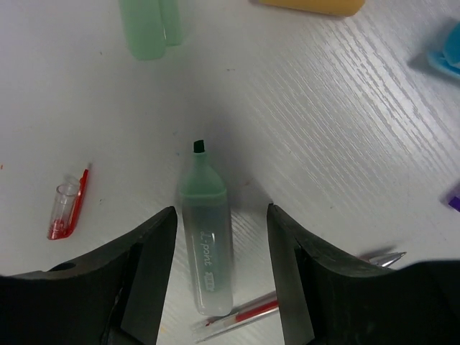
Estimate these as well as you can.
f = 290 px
Teleop here, how wide is the green highlighter so I can set the jaws? Somewhere near 1.0 inches.
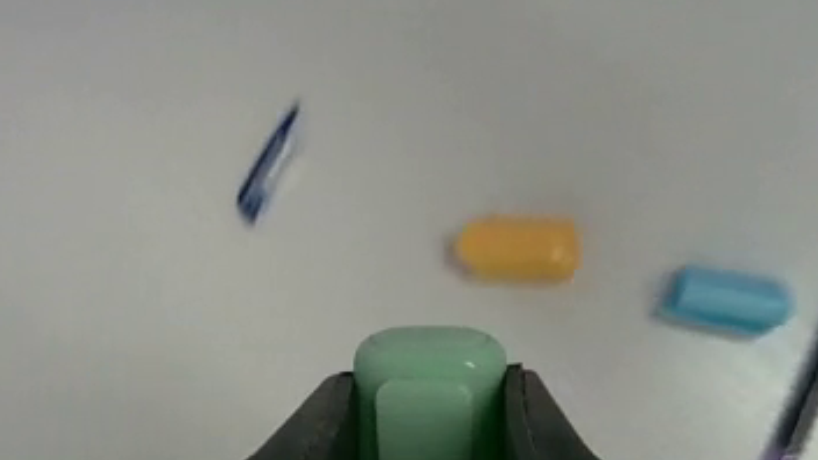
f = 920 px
Teleop here, how wide is the teal cap near (723, 300) so I can set the jaws? Somewhere near 0.9 inches.
